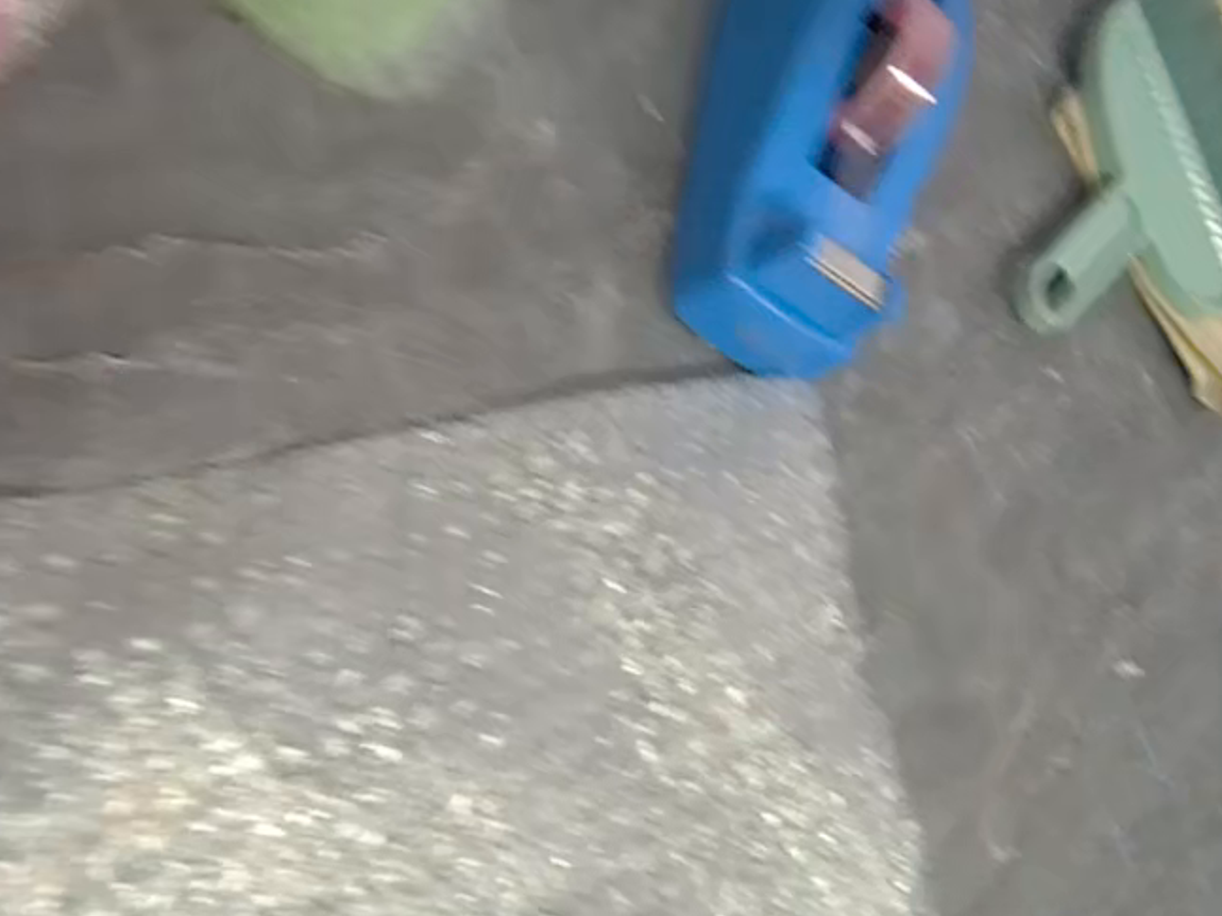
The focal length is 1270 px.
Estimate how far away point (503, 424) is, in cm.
30.9
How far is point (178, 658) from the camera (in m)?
0.257
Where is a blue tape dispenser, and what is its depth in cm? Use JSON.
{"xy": [837, 63], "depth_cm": 33.1}
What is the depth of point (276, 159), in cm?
28.5
